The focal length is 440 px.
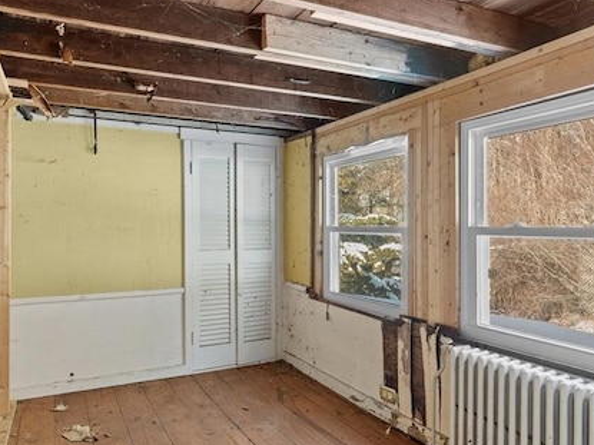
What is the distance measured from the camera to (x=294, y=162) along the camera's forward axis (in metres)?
4.17

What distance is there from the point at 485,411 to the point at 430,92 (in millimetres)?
1770

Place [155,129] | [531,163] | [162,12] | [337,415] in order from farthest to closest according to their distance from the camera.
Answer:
[155,129] > [337,415] > [531,163] > [162,12]

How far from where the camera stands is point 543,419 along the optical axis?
197 cm

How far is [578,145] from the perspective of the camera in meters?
2.11

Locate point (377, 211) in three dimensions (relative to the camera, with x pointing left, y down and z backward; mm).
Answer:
(-570, -81, -3293)

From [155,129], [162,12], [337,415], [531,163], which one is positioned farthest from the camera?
[155,129]

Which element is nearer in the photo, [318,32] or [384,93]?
[318,32]

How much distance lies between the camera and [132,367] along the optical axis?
3.50 m

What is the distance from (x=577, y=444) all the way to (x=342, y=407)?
167 centimetres

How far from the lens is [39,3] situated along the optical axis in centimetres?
161

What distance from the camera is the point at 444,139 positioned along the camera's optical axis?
104 inches

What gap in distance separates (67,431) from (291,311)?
2099 mm

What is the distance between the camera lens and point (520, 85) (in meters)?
2.24

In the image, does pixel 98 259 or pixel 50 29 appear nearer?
pixel 50 29

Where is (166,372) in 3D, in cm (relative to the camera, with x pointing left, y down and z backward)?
(112, 128, -364)

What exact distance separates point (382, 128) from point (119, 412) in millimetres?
2700

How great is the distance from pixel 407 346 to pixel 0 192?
8.93 ft

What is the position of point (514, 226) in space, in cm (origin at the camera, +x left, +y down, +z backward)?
(-105, 2, -229)

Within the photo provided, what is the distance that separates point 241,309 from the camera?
4028 millimetres

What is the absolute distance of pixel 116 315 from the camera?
11.3 ft

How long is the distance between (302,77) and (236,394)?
2.36m

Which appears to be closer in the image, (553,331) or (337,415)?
(553,331)
